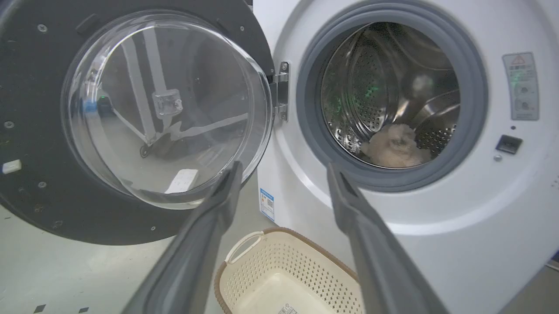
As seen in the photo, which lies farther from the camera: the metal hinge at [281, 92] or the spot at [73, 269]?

the spot at [73, 269]

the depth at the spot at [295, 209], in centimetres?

approx. 62.8 cm

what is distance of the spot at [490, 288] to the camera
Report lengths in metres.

approx. 0.318 m

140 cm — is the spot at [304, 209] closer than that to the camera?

yes

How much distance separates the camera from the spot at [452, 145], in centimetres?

approx. 31.4 cm

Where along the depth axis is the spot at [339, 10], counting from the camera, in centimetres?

approx. 37.4 cm

